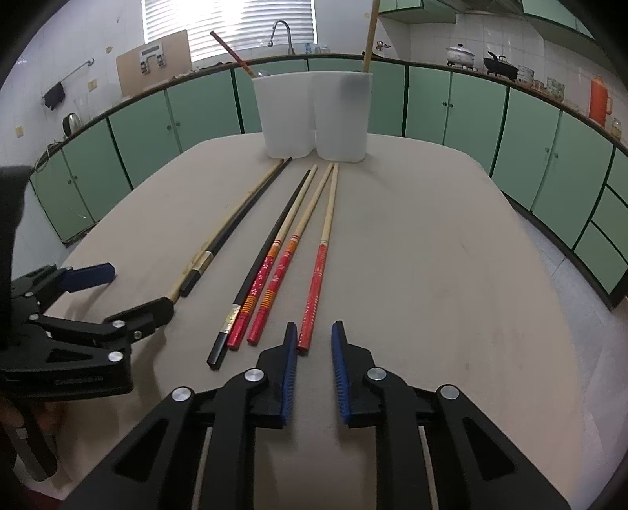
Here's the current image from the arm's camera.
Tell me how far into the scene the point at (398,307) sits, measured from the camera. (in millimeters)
133 mm.
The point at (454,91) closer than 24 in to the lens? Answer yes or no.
No.
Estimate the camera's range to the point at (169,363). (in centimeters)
11.3 cm.
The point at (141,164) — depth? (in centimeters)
119.7 cm.
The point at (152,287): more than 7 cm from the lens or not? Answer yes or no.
Yes.
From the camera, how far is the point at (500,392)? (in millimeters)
87 mm.
